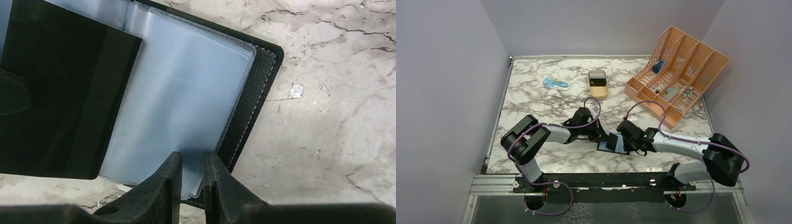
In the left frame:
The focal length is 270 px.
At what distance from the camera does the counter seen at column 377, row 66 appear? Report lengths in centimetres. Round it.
13
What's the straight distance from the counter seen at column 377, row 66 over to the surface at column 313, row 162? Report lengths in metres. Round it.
0.06
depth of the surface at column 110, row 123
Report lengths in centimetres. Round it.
14
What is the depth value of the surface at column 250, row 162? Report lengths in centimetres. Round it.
15
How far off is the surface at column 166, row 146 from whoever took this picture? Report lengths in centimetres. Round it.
15
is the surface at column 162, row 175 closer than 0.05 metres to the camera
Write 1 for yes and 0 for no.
0
